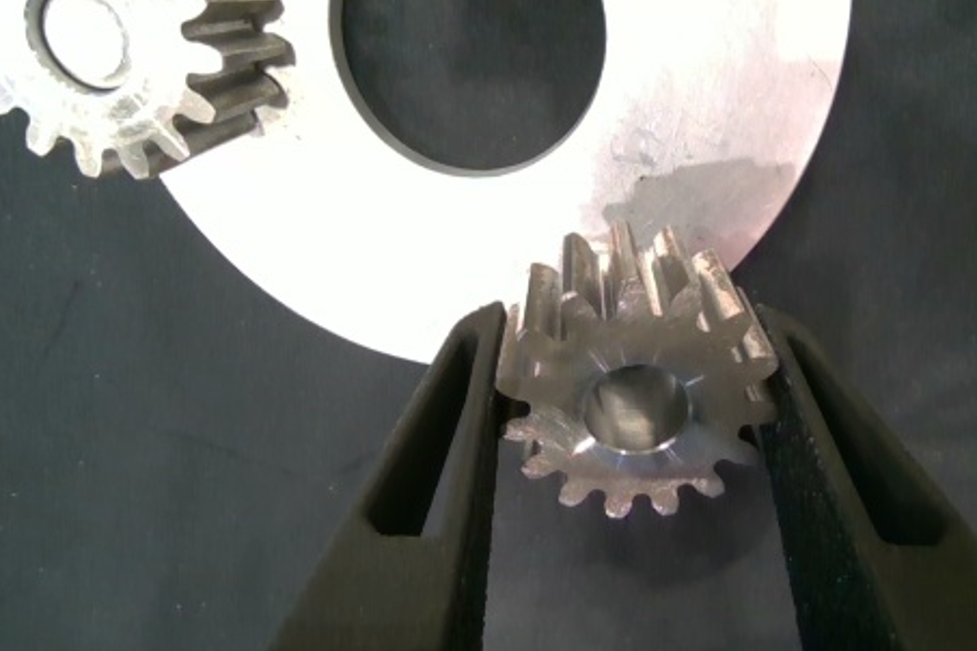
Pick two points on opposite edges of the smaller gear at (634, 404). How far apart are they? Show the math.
Real size ≈ 4.4 cm
Edge pixels: (625, 513), (648, 248)
Apparent size = √((648 - 625)² + (513 - 248)²) = 266 px
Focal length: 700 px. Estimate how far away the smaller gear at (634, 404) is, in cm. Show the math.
Depth = focal length · real size / apparent size = 700 · 4.4 / 266 = 11.6 cm
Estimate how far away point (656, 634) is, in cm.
20.8
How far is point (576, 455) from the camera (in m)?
0.11
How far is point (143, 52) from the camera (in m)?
0.10
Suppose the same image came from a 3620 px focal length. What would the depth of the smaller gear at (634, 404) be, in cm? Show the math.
Depth = focal length · real size / apparent size = 3620 · 4.4 / 266 = 59.9 cm
